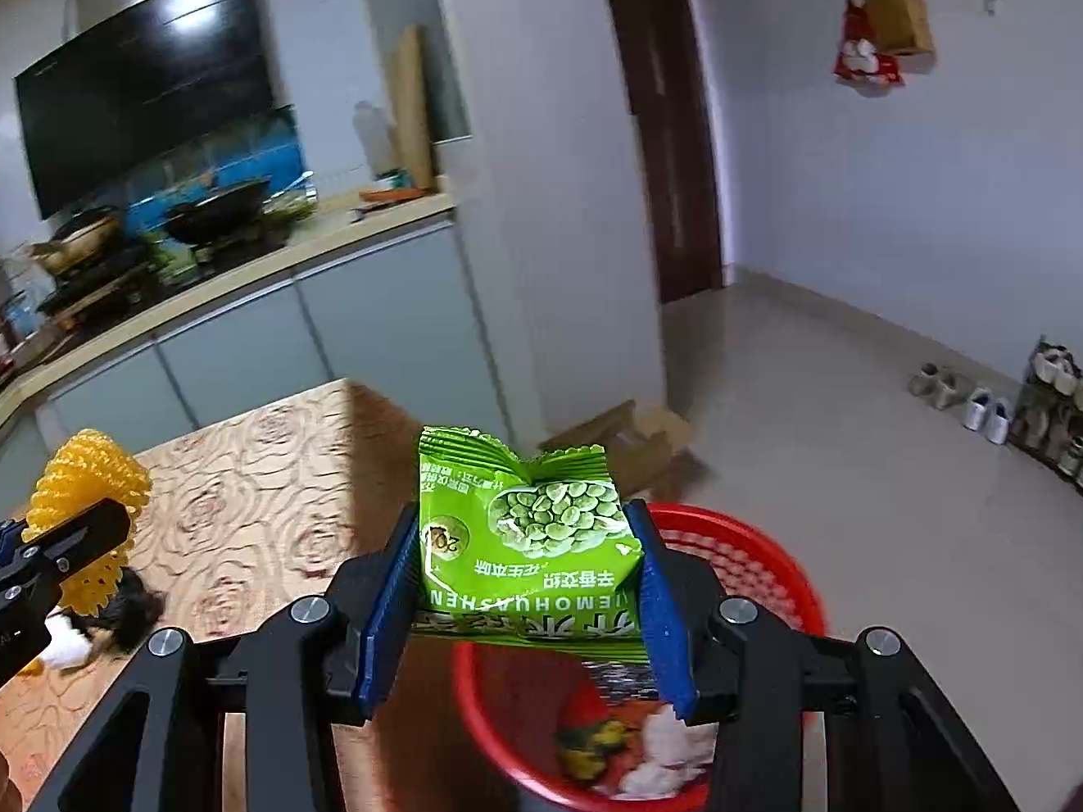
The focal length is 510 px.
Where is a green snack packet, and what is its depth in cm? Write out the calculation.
Location: (529, 535)
Opposite edges: (419, 532), (633, 536)
Span in the image = √((633 − 419)² + (536 − 532)²) = 214 px
Physical span ≈ 4.5 cm
Depth = focal length × physical span ÷ span in the image = 510 × 4.5 ÷ 214 = 10.7 cm
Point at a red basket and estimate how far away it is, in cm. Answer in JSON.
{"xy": [766, 551], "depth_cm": 27.1}
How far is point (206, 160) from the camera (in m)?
1.199
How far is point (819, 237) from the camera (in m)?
1.697
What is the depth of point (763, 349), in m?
1.703
